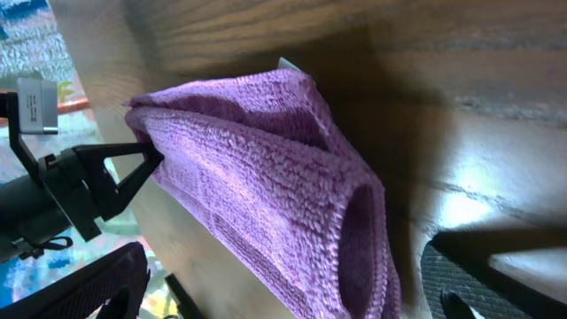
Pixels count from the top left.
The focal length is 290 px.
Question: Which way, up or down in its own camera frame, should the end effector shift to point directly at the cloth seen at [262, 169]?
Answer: Go up to aim at the cloth.

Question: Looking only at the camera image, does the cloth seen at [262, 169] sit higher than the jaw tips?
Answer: Yes.

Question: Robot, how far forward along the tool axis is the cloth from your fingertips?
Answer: 0.020 m ahead.

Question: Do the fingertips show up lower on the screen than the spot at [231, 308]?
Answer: No.

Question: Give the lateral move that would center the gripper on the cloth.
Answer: Should be 0.006 m left.

